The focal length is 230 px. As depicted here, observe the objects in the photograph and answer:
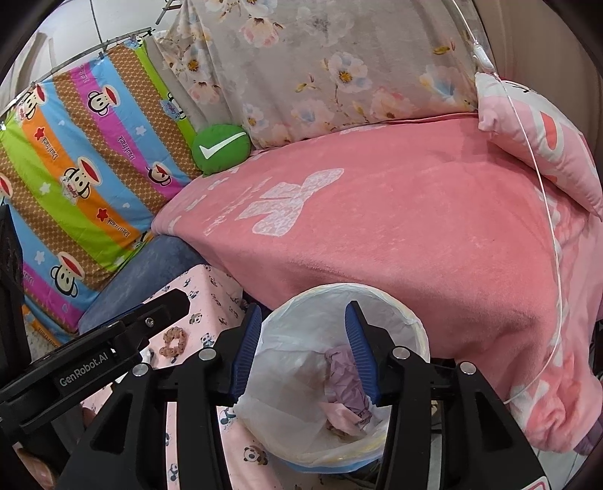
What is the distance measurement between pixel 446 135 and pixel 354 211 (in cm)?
39.4

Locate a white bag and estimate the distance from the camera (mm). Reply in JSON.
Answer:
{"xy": [381, 298], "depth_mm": 290}

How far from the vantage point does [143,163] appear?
94.1 cm

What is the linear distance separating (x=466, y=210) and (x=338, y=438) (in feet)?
1.412

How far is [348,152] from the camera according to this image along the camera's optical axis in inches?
25.44

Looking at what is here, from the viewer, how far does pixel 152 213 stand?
105.0cm

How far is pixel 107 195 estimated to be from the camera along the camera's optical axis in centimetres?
81.2

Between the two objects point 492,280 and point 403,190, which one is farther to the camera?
point 403,190

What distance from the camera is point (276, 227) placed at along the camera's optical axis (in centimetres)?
47.3

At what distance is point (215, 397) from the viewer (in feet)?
0.221

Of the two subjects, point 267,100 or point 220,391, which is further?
point 267,100

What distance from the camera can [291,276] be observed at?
1.428ft

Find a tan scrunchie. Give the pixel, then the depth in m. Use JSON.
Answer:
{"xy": [172, 341], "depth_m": 0.400}

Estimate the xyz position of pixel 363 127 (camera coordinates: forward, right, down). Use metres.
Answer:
(0.794, 0.237, -0.491)

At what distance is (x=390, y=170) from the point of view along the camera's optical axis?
0.468 m

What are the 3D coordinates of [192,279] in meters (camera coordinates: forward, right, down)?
(0.552, -0.283, 0.066)

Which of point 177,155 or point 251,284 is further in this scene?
point 177,155

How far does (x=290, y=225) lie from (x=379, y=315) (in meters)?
0.244

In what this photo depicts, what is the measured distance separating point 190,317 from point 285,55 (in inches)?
37.93
